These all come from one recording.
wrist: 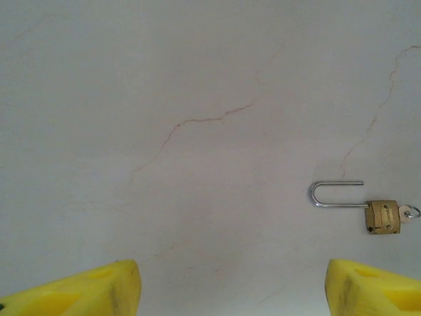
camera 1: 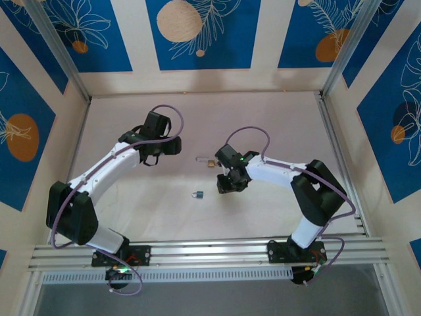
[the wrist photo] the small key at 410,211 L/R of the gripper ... Right
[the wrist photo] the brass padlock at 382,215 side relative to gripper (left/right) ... Right
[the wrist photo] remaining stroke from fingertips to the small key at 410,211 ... 0.148 m
